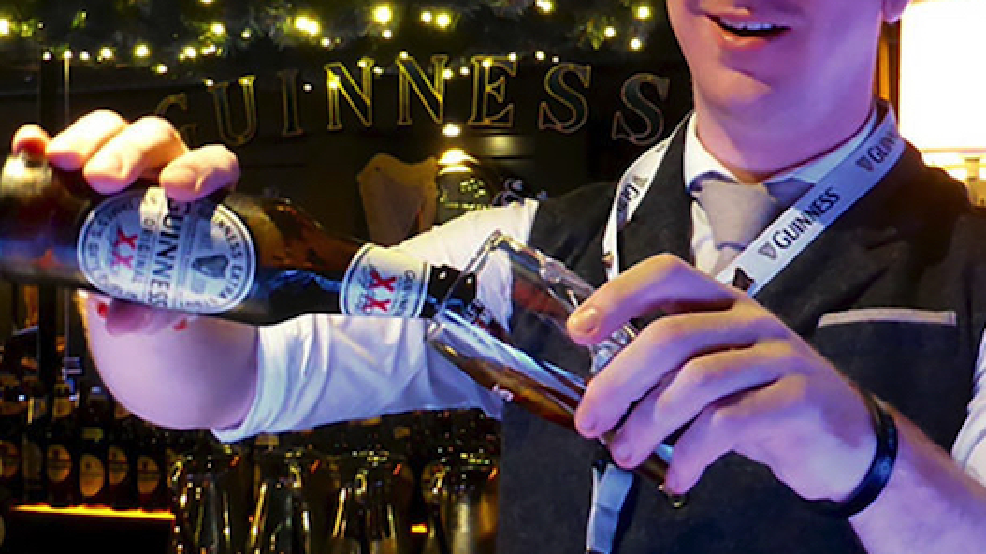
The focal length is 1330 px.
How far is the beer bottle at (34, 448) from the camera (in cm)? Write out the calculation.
Edge pixels: (35, 376), (26, 504)
Real size ~ 32.5 cm
Size in pixels = sqrt((35 - 26)**2 + (504 - 376)**2) = 128 px
Depth = focal length * real size / size in pixels = 1330 * 32.5 / 128 = 337.7 cm
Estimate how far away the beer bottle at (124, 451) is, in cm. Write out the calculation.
Edge pixels: (122, 407), (119, 510)
Real size ~ 25.6 cm
Size in pixels = sqrt((122 - 119)**2 + (510 - 407)**2) = 103 px
Depth = focal length * real size / size in pixels = 1330 * 25.6 / 103 = 330.6 cm
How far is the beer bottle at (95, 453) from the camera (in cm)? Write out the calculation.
Edge pixels: (96, 384), (89, 506)
Real size ~ 30.4 cm
Size in pixels = sqrt((96 - 89)**2 + (506 - 384)**2) = 122 px
Depth = focal length * real size / size in pixels = 1330 * 30.4 / 122 = 331.4 cm
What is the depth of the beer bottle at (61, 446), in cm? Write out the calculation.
Edge pixels: (65, 369), (62, 507)
Real size ~ 35.0 cm
Size in pixels = sqrt((65 - 62)**2 + (507 - 369)**2) = 138 px
Depth = focal length * real size / size in pixels = 1330 * 35.0 / 138 = 337.3 cm
